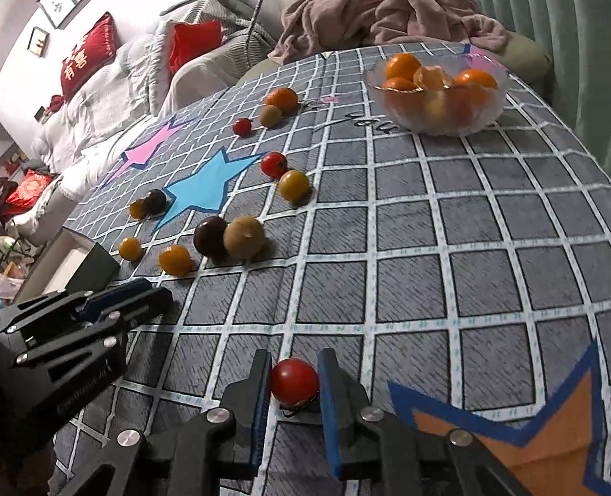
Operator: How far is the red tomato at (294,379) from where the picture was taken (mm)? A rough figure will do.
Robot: About 103 mm.
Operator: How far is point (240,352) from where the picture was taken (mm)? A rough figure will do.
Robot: About 142 mm.
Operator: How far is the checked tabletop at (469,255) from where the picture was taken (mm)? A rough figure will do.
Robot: About 137 mm.
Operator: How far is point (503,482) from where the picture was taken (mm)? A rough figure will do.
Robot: About 39 mm.
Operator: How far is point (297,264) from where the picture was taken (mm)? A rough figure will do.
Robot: About 168 mm.
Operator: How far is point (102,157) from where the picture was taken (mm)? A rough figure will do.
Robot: About 1201 mm.
